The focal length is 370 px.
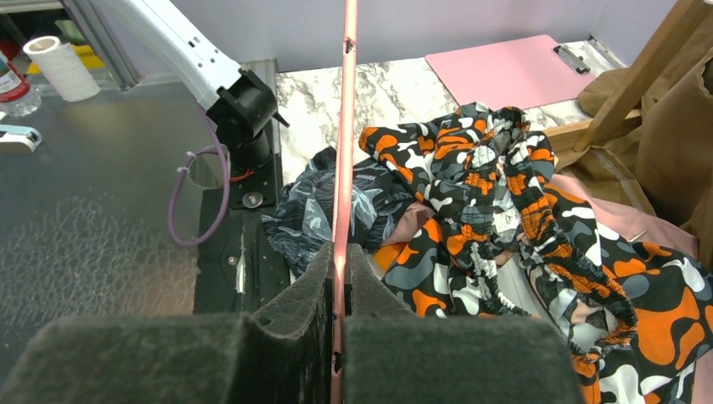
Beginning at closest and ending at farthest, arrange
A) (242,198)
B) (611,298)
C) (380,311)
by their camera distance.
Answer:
(380,311) → (611,298) → (242,198)

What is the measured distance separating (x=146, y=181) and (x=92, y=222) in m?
0.095

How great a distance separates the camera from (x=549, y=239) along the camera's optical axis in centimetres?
29.5

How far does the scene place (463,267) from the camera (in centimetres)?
33.7

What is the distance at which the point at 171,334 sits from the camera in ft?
0.108

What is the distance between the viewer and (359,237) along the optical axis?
42.2cm

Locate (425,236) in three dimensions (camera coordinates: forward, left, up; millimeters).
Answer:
(381, -70, -34)

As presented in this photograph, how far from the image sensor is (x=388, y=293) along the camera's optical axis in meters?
0.093

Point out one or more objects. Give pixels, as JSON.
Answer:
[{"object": "wire", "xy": [342, 152]}]

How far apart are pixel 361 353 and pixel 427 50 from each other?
88.1 cm

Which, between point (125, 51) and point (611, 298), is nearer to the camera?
point (611, 298)

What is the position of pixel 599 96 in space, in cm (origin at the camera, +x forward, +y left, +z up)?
(63.6, -42.4, 19.0)

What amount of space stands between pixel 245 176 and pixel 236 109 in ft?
0.433

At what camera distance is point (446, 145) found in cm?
45.9

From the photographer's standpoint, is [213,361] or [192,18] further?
[192,18]

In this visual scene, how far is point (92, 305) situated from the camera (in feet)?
1.498

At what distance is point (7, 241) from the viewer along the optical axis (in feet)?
1.686

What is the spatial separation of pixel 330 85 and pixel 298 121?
0.120 m
